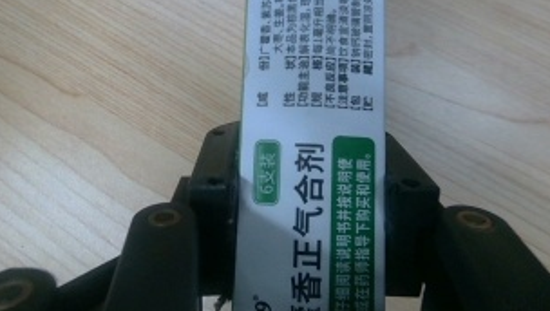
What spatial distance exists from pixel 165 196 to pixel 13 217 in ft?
0.222

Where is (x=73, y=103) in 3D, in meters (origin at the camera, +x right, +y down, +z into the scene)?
(-0.090, -0.023, 0.171)

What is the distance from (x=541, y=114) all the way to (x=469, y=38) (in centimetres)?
4.6

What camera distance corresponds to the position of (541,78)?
0.583ft

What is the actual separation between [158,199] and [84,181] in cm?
3.4

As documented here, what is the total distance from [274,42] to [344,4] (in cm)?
1.7

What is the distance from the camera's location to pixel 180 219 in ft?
0.237

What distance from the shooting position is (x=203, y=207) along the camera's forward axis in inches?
3.04

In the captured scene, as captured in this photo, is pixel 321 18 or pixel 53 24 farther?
pixel 53 24

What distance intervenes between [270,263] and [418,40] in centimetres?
14.0

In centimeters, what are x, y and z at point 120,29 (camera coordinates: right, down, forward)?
(-7.0, -5.7, 17.3)

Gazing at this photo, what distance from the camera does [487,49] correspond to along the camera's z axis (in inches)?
6.99

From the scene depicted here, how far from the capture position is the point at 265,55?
83 millimetres

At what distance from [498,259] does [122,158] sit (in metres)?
0.148

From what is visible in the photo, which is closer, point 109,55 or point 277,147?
point 277,147

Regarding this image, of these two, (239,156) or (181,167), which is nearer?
(239,156)

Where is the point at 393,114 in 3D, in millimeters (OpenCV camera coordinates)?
(52, -18, 175)

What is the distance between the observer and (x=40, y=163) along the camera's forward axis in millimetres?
169

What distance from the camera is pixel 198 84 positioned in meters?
0.173

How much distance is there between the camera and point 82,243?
168 millimetres

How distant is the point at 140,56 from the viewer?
17.3 centimetres
